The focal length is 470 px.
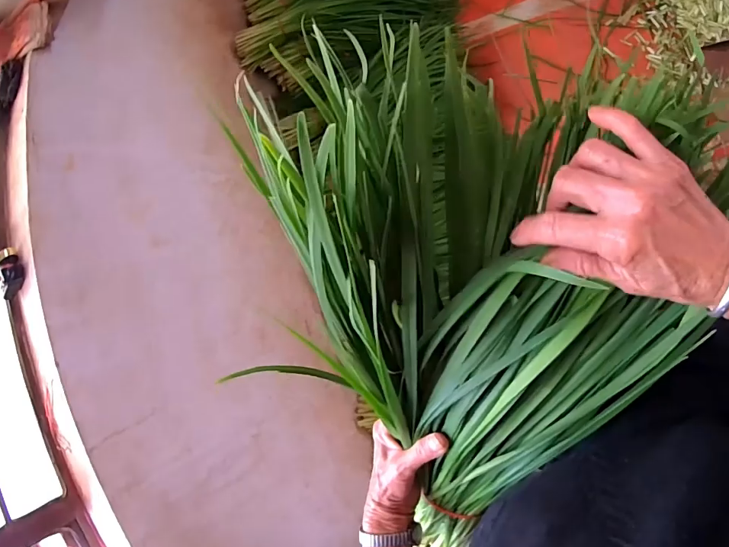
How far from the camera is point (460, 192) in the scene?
290 mm

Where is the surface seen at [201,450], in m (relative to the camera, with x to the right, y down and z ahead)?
(-0.320, 0.315, 0.798)

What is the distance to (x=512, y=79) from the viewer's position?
1163 mm

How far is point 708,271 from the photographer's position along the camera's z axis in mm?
205

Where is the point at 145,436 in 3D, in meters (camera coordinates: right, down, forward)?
(-0.396, 0.262, 0.717)

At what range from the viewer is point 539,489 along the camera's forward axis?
0.262m

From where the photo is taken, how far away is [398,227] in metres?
0.285

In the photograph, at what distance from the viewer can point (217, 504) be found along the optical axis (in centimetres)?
78.3

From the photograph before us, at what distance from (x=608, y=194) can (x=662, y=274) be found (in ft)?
0.177

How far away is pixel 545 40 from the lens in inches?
42.41

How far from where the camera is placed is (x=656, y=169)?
0.218 meters

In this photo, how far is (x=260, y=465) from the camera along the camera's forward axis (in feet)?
3.040

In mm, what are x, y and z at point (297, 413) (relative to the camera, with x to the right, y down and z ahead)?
(-170, 327, 1082)
